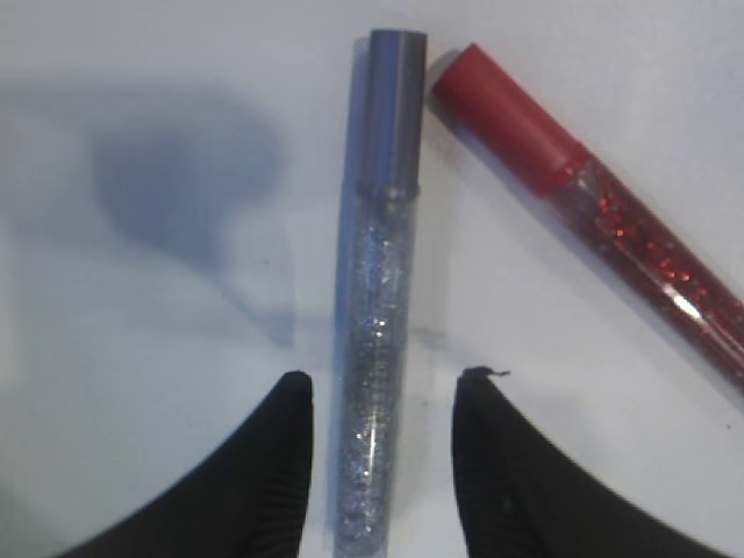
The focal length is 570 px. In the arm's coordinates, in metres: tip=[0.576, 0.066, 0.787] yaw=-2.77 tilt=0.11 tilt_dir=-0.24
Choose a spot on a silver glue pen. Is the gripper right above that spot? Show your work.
Silver glue pen: pixel (378, 314)
Where the gripper would land: (387, 380)
Error right in the image ≈ -0.002 m
Error up in the image ≈ 0.016 m
Image right, in the arm's axes = (cos(yaw), sin(yaw)) = (cos(-2.77), sin(-2.77)) = (-0.932, -0.363)
Image up, in the arm's axes = (-sin(yaw), cos(yaw)) = (0.363, -0.932)
Move = error right × image right + error up × image up = -0.002 × (-0.932, -0.363) + 0.016 × (0.363, -0.932) = (0.008, -0.014) m
Goal = tip + move = (0.576, 0.066) + (0.008, -0.014) = (0.584, 0.052) m
Distance to move = √(0.008² + (-0.014)²) = 0.016 m
Lined up (within 0.02 m)? 0.016 < 0.02, so yes
